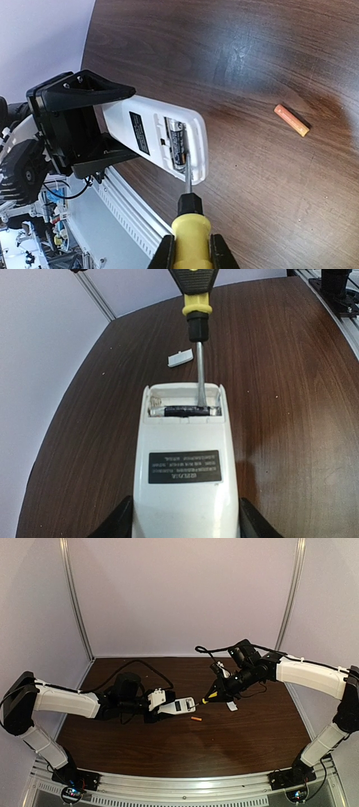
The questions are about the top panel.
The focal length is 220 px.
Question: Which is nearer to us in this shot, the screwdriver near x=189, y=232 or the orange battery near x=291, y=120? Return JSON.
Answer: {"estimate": "screwdriver"}

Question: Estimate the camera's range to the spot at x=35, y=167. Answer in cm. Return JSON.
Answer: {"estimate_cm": 15.3}

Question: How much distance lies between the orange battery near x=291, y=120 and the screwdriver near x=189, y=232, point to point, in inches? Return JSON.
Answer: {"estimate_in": 6.7}

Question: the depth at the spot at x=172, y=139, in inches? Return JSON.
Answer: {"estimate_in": 6.0}

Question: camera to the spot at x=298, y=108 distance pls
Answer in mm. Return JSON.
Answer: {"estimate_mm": 206}

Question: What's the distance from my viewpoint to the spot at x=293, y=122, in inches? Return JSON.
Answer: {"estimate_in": 8.0}

